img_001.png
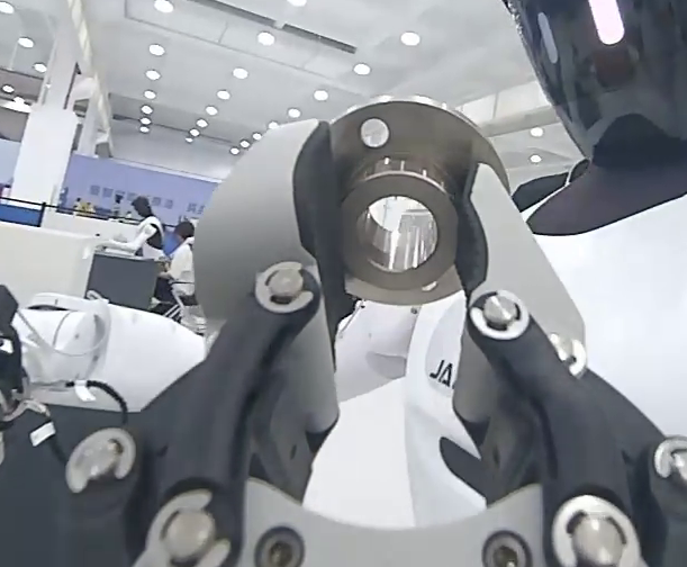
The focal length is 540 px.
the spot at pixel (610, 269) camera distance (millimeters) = 283
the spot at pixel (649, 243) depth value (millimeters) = 280
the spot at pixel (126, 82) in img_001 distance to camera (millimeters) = 8116
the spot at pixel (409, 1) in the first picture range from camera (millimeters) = 6416
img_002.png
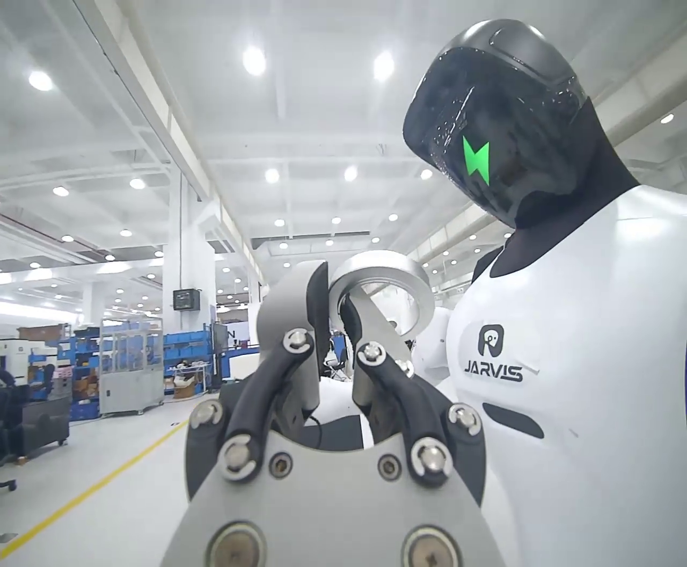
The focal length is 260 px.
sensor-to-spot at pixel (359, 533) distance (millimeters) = 49
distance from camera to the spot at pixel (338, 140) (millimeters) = 5223
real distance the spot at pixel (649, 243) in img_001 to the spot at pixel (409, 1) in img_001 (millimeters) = 7144
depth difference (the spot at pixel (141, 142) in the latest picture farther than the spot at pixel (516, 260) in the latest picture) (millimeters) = 4253
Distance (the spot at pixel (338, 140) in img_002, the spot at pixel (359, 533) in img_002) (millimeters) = 6019
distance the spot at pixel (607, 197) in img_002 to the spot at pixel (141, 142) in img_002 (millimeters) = 6348
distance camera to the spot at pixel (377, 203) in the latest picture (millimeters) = 7117
